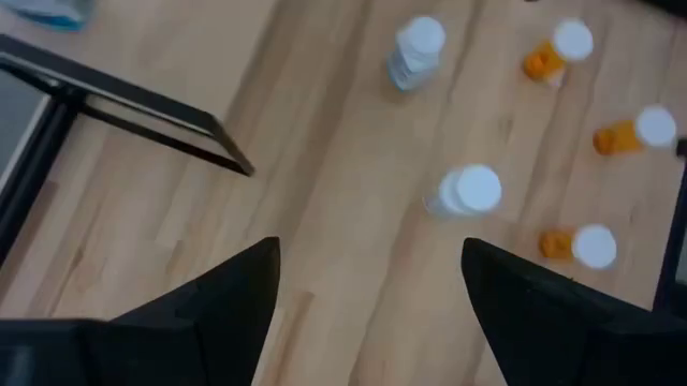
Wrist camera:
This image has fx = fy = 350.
From the wrist camera's view, if the gripper slides right, is it moving toward or away from the white bottle located at [421, 38]?
Answer: Toward
Taking error as where the robot ended minus where it should be, in image x increasing rightward: if it should be at the cap located at [595, 250] but ended at the white bottle located at [421, 38], is the error negative or positive?
Answer: Negative
After a quarter turn to the left, which edge would the cap located at [595, 250] be closer to, the top or bottom?
Answer: Top
Using screen coordinates where y increases downward, is the dy needed to move a cursor from the white bottle located at [421, 38] to the cap located at [595, 250] positive or negative?
Answer: Positive
